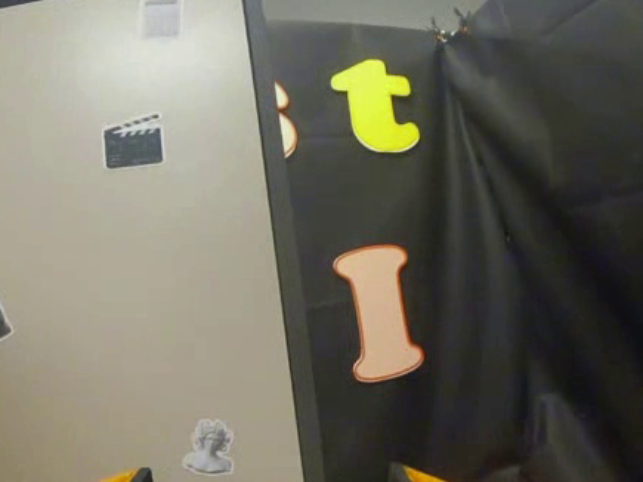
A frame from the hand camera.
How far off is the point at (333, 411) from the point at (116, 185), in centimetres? 89.3cm
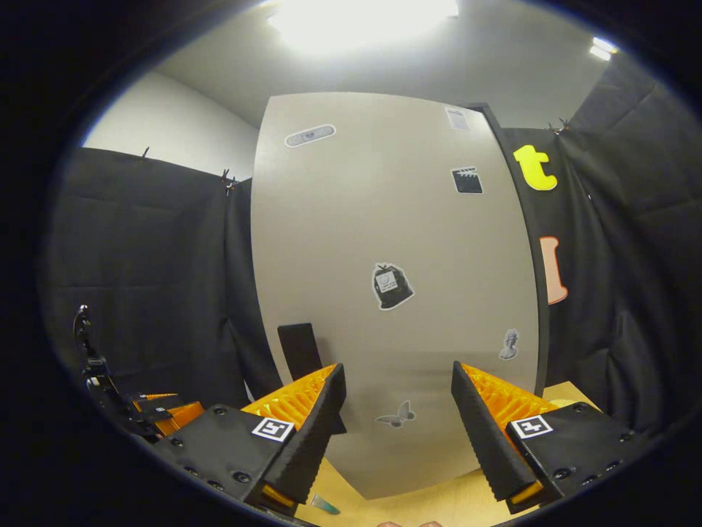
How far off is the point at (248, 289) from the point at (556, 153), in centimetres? 88.8cm
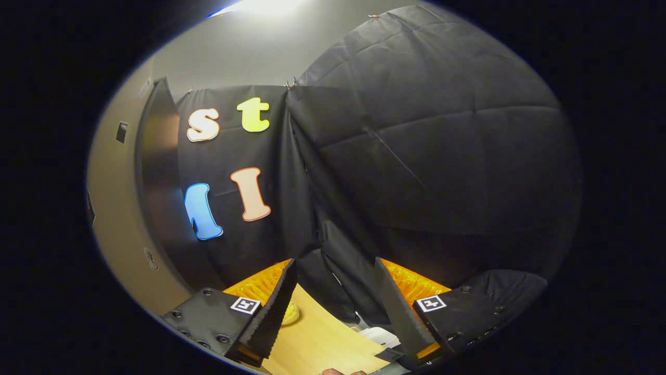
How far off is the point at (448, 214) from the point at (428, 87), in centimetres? 40.7cm
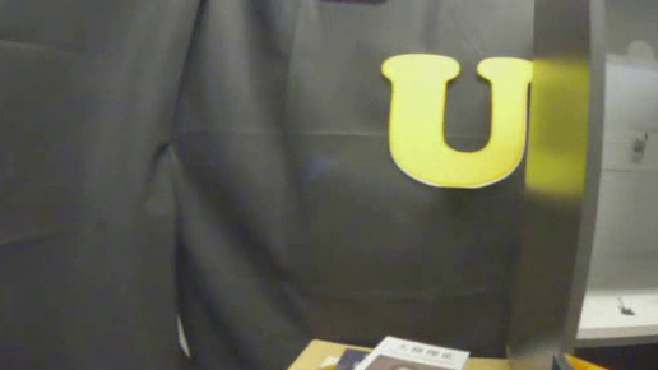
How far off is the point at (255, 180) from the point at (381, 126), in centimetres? 31.1cm
